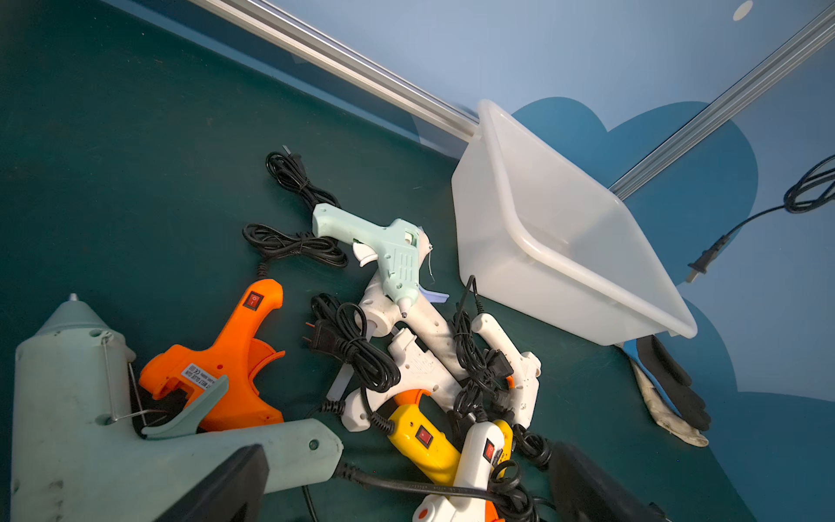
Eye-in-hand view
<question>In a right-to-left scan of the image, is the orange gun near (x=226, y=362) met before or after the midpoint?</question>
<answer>after</answer>
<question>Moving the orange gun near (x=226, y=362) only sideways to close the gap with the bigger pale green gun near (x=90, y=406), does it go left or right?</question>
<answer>left</answer>
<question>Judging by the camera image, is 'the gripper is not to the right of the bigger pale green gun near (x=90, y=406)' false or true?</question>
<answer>false</answer>
